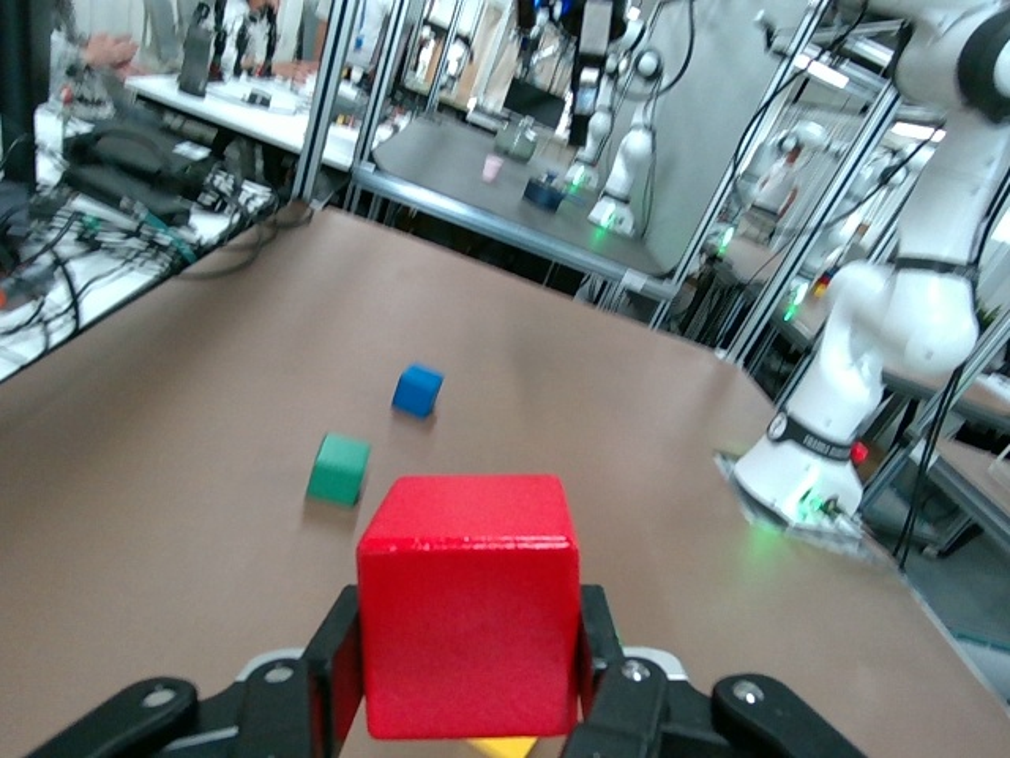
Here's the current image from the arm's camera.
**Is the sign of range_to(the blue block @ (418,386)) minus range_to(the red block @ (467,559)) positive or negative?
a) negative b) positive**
b) positive

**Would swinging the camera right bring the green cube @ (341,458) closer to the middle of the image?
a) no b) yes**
a) no

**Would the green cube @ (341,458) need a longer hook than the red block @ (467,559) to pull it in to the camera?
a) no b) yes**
b) yes

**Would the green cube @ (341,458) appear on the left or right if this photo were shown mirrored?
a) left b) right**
b) right

